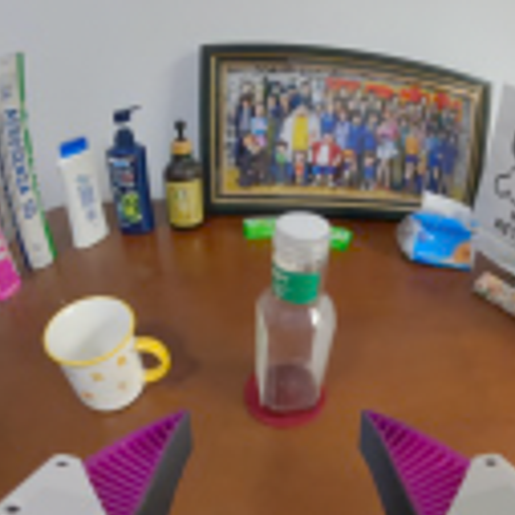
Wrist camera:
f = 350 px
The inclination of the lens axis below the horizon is 33°.
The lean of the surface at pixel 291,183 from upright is 9°.
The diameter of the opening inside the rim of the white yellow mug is 9 centimetres.
